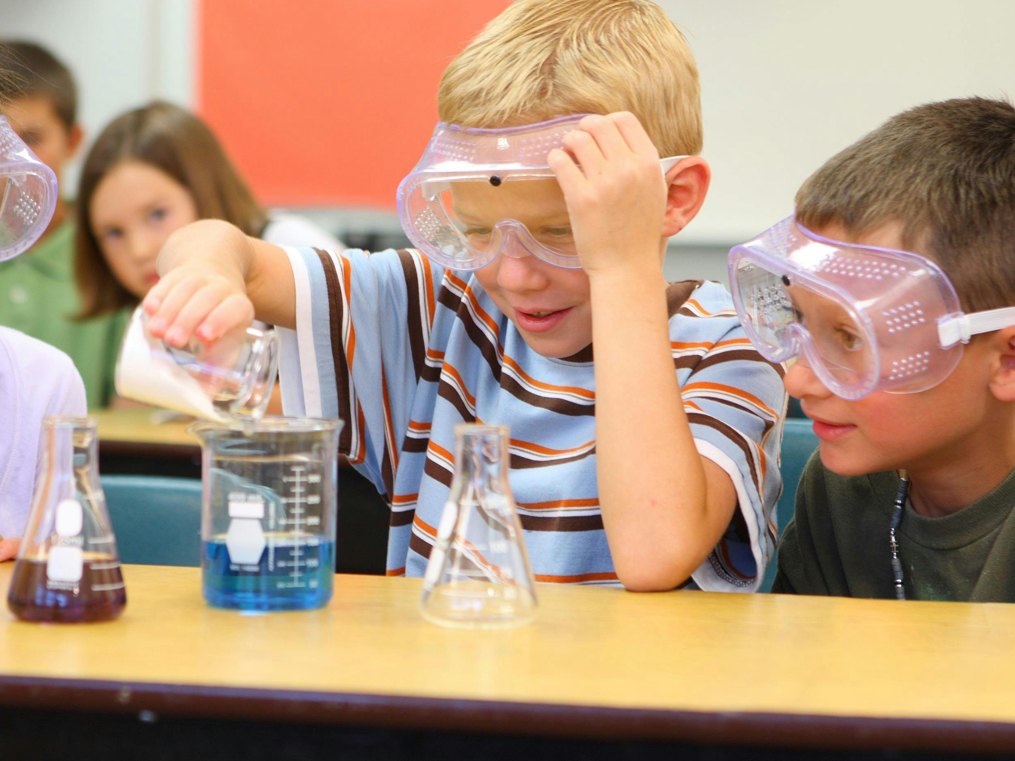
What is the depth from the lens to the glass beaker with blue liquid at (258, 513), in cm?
116.5
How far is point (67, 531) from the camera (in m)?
1.13
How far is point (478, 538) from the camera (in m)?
1.15
